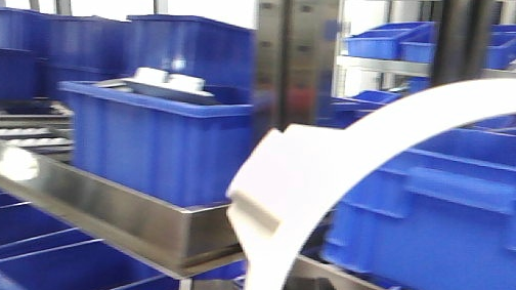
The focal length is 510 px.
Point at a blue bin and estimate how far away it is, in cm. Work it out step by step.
Position in the image: (177, 152)
Endpoints: (154, 196), (157, 98)
Size in pixels = √((157 - 154)² + (196 - 98)²) = 98 px
Actual size ≈ 14.7 cm
Depth = focal length × actual size / size in pixels = 510 × 14.7 / 98 = 76.5 cm
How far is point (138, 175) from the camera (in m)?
0.801
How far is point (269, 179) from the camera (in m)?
0.115
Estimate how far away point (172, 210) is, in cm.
73.5
